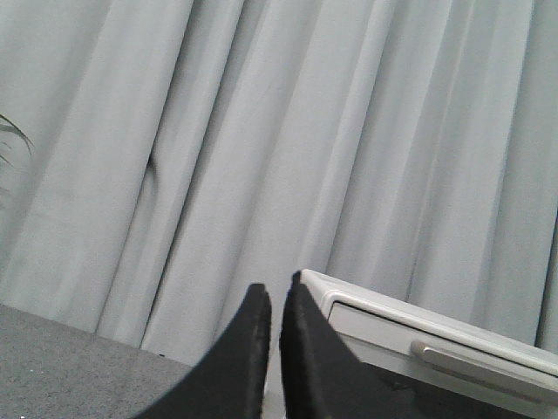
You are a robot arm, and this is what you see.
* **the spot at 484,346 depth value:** 371 mm
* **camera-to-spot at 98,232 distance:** 675 mm
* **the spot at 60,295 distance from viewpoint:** 664 mm
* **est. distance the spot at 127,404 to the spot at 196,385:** 488 mm
